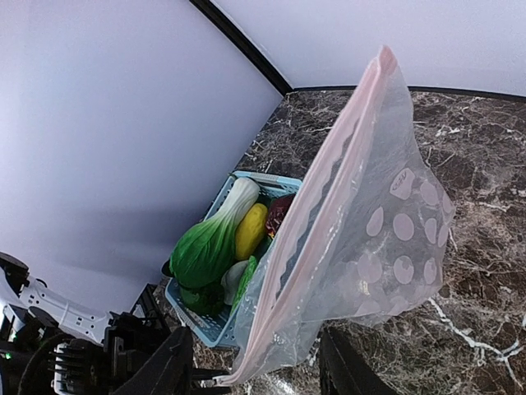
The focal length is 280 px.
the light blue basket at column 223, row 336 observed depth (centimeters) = 38.4
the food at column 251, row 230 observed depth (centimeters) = 50.7
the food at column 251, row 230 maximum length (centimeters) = 10.6
